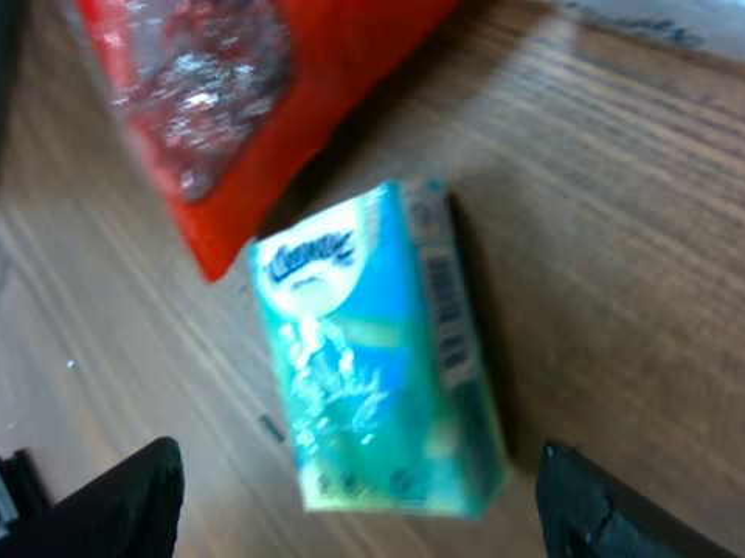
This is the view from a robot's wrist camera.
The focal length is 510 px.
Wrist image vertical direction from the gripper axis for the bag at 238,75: Up
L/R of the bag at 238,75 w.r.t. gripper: Left
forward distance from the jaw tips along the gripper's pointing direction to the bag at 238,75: 4.8 centimeters
